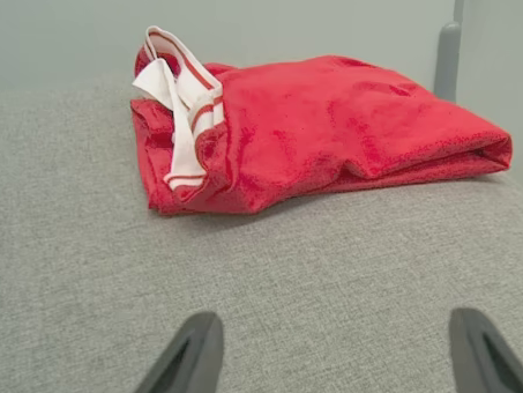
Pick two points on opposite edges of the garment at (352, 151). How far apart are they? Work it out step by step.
Actual size ≈ 21.2 cm
Opposite edges: (132, 116), (487, 173)
Size in the image = sqrt((487 - 132)^2 + (173 - 116)^2) = 360 px
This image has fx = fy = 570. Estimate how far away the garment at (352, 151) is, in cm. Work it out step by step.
Distance from the camera = focal length * actual size / size in the image = 570 * 21.2 / 360 = 33.6 cm
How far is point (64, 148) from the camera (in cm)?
34.9
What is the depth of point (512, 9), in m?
2.013
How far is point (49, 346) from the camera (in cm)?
22.9
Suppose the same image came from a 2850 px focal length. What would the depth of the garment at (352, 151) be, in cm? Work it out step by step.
Distance from the camera = focal length * actual size / size in the image = 2850 * 21.2 / 360 = 167.8 cm
